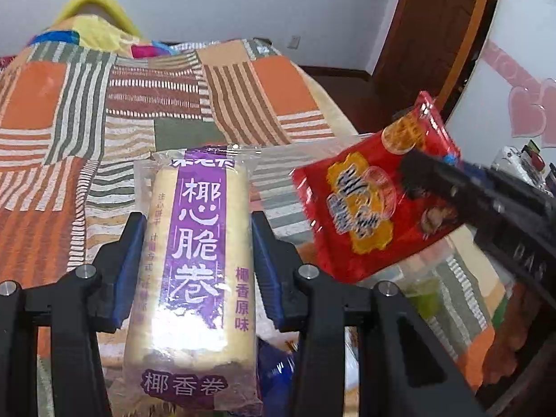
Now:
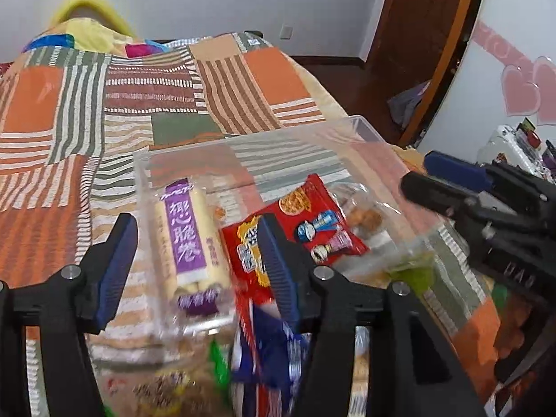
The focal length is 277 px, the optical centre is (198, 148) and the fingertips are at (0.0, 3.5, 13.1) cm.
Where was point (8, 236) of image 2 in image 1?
out of view
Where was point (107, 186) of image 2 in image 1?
[104, 193]
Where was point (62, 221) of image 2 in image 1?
[56, 227]
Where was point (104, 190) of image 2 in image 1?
[100, 197]
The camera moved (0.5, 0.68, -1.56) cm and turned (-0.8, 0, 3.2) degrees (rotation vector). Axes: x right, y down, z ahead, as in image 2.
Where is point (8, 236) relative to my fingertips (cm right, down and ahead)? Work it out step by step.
Same point in image 1: out of view, so can't triangulate
Depth: about 25.0 cm
Right of the camera: about -21.8 cm
Down from the camera: about 10.1 cm
From the fingertips = (right, down, depth) - fingertips = (-21.8, 10.1, 25.0) - (0.0, 3.5, 13.1) = (-21.8, 6.6, 11.9) cm
Would the fingertips close on that exact spot? no
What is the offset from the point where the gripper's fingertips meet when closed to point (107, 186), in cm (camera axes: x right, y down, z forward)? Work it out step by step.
Same point in image 1: (104, 193)
Lens distortion: small
With the camera's turn undone = (104, 193) rotated by (0.8, 0, -3.2) degrees = (107, 194)
Parallax in y = 194 - 186 = 8 px, too small to triangulate
Depth: about 31.9 cm
Right of the camera: about -10.9 cm
Down from the camera: about 4.6 cm
From the fingertips = (right, down, depth) - fingertips = (-10.9, 4.6, 31.9) - (0.0, 3.5, 13.1) = (-10.9, 1.1, 18.8) cm
Would the fingertips close on that exact spot? no
